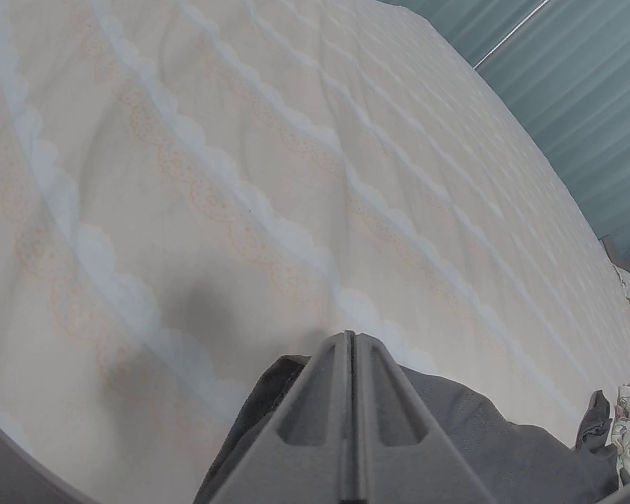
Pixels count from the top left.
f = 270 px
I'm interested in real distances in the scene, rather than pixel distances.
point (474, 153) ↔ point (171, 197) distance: 39.6 centimeters.
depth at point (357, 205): 18.2 centimeters.
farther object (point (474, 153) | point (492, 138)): Point (492, 138).
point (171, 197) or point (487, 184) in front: Point (171, 197).
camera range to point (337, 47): 26.8 centimeters.
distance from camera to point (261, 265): 13.5 centimeters.
